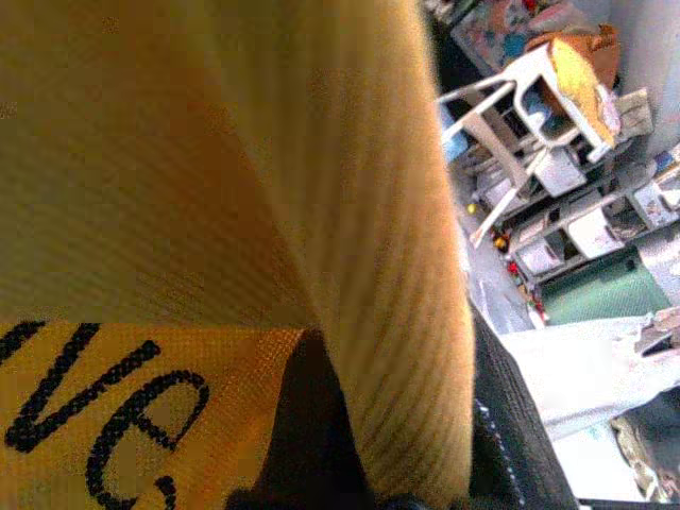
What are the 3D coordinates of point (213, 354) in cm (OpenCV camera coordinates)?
(-2.7, 2.3, 9.2)

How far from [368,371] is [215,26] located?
1.97 inches

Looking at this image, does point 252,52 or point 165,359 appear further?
point 165,359

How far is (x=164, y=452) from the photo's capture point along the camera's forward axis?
0.096 meters

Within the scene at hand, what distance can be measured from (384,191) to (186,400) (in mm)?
67

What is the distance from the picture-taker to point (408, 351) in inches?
2.34

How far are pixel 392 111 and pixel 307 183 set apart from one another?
0.59 inches

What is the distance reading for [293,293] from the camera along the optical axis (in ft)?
0.215

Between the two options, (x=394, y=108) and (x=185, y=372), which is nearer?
(x=394, y=108)

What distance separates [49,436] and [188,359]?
0.125 ft

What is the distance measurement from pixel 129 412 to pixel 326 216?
77 mm

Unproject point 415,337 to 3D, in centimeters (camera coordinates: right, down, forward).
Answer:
(1.1, 1.2, 6.0)

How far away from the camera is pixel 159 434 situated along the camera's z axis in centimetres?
9.6

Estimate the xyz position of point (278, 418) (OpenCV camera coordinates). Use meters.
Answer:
(-0.009, 0.026, 0.066)

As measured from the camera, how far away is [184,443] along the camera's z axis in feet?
0.311

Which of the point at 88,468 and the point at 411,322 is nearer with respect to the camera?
the point at 411,322

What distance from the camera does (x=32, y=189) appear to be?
0.214ft

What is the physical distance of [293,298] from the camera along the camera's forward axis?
0.066 meters

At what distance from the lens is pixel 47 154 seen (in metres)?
0.064

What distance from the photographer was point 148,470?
97 millimetres
